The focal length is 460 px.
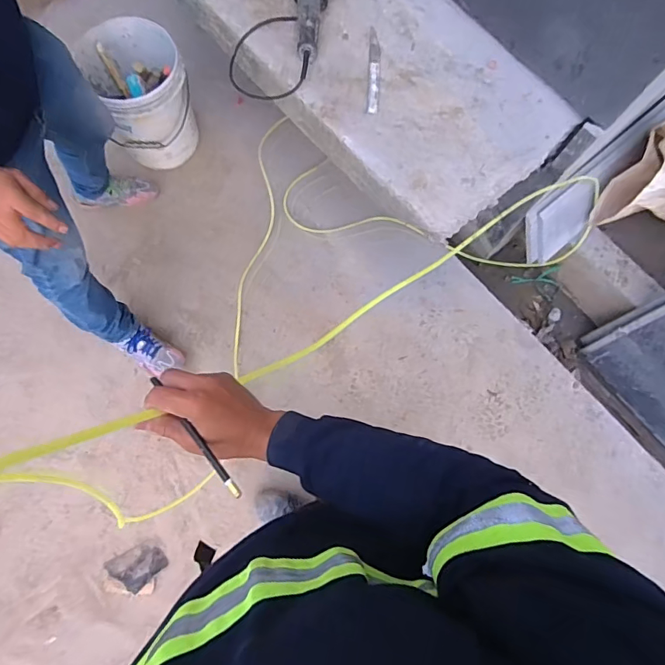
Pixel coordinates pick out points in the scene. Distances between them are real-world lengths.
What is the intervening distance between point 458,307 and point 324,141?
73.6 centimetres

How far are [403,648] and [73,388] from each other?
143.6 cm

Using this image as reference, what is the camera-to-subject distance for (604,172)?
4.755 ft

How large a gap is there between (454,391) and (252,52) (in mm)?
1110

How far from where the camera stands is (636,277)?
5.030ft

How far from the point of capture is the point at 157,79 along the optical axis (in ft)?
4.297

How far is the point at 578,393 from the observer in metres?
1.495

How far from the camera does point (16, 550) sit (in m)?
1.321

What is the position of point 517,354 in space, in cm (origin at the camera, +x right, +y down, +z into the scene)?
(60.6, 7.3, 153.5)

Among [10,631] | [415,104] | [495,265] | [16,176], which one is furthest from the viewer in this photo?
[495,265]

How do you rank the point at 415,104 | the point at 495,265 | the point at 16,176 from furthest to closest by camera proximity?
the point at 495,265 → the point at 415,104 → the point at 16,176

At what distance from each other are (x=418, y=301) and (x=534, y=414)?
1.670 ft

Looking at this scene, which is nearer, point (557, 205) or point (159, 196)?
point (557, 205)

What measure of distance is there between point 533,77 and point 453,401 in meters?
0.904

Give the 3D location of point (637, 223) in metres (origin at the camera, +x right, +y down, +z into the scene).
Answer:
(1.002, -0.360, 1.543)

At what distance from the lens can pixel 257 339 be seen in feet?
4.912

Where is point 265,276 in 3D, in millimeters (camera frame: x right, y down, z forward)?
(-227, -188, 1538)

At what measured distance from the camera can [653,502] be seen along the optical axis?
1.453m

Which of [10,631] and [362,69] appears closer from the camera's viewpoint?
[362,69]

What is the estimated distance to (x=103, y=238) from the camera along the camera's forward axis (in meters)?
1.498

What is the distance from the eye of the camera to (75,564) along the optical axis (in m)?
1.319

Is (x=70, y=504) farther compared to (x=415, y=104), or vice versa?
(x=70, y=504)

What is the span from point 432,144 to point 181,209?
0.894m
